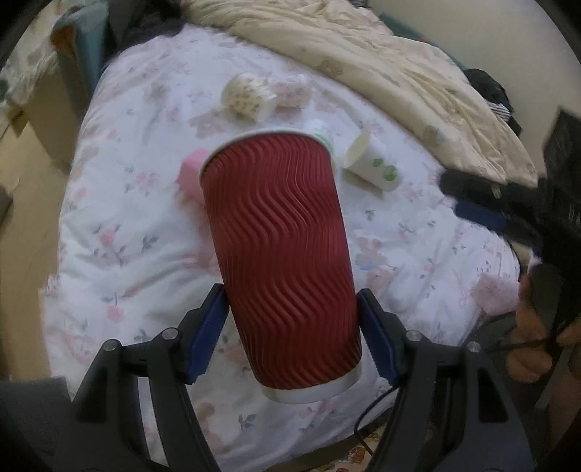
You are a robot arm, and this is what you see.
Prompt: Depth estimate for the spot at pixel (444, 276), please. Answer in a sentence.
Response: The distance between the lens and the spot at pixel (444, 276) is 11.0 inches.

Prompt: The spot at pixel (237, 247) from the spot at pixel (397, 175), distance? Answer in a sentence.
Response: distance from the spot at pixel (237, 247) to the spot at pixel (397, 175) is roughly 11.1 inches

Prompt: So which is further, the spot at pixel (429, 218) or the spot at pixel (288, 220)? Answer in a sentence.
Response: Comparing the spot at pixel (288, 220) and the spot at pixel (429, 218), the more distant object is the spot at pixel (429, 218).

Prompt: Looking at this photo, what's the depth of the spot at pixel (329, 279)? Answer in a sentence.
Response: The estimated depth of the spot at pixel (329, 279) from the camera is 3.7 inches.

Prompt: I need the actual distance from the spot at pixel (429, 218) to the spot at pixel (444, 276), not the on-screen one. Answer in a sentence.
Response: The actual distance between the spot at pixel (429, 218) and the spot at pixel (444, 276) is close to 4.1 inches.

